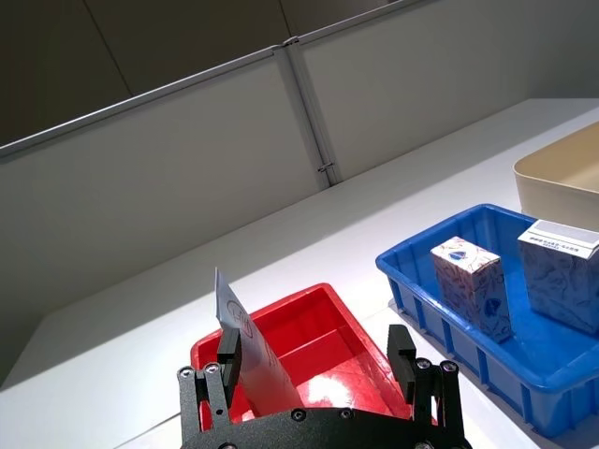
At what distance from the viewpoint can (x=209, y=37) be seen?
2.185m

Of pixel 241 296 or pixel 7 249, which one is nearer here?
pixel 241 296

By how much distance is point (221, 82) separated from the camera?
0.809m

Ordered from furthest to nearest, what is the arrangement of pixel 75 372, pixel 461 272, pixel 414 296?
pixel 75 372 > pixel 414 296 > pixel 461 272

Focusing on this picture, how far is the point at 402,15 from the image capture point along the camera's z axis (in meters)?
0.894

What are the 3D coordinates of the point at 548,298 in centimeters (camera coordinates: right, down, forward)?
(25.0, 8.0, 36.7)

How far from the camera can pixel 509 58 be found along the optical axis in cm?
102.0

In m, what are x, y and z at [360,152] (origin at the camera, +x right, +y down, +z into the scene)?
(0.158, -0.175, 0.969)

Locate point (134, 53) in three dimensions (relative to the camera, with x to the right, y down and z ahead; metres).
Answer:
(-0.950, -0.947, 2.086)

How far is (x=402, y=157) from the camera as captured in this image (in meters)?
0.985

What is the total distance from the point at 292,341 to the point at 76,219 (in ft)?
2.003

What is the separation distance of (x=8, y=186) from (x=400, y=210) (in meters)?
0.789

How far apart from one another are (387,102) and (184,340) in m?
0.740

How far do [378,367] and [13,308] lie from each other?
870 mm

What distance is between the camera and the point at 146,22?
2.053 metres

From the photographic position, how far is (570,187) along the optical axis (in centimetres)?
44.3

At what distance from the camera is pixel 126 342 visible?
621 mm

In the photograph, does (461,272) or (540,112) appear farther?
(540,112)

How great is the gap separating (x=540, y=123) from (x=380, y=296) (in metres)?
0.676

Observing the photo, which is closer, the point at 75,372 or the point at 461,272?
the point at 461,272

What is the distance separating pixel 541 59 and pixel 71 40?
2.199 meters

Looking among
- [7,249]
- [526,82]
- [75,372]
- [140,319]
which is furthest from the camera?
[526,82]

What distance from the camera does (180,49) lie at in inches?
84.80
